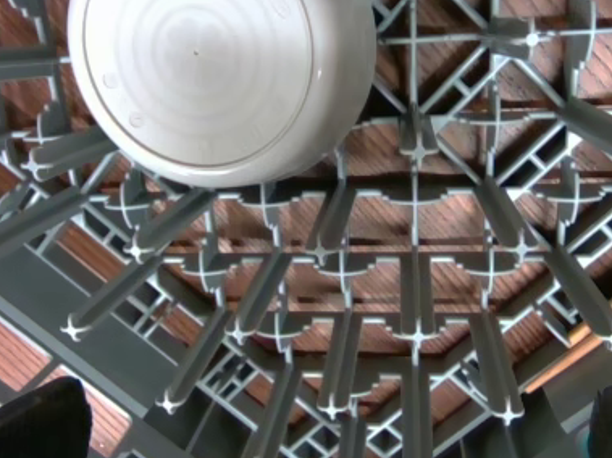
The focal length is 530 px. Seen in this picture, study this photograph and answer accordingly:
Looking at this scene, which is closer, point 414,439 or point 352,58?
point 352,58

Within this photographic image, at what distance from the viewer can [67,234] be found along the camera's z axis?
32.3cm

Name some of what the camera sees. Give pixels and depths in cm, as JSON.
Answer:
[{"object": "white bowl", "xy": [220, 50], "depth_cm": 17.8}]

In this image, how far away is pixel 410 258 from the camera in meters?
0.278

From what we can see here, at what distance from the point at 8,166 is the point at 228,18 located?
19.6 centimetres

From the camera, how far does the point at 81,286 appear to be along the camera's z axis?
0.325 metres

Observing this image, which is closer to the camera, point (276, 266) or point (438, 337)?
point (276, 266)

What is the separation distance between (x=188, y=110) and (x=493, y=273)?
160 mm

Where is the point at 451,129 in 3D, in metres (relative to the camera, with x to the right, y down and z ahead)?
(0.073, -0.049, 0.256)

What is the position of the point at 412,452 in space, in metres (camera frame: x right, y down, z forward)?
(0.053, 0.110, 0.256)

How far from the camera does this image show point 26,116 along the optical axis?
0.294 m

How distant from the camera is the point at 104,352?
0.300 m

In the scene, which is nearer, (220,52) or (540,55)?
(220,52)

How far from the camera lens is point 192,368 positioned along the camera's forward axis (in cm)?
27.0

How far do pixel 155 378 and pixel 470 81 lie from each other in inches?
9.33

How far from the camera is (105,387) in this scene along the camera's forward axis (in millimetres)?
285

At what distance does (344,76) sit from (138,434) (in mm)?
213

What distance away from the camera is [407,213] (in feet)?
0.908
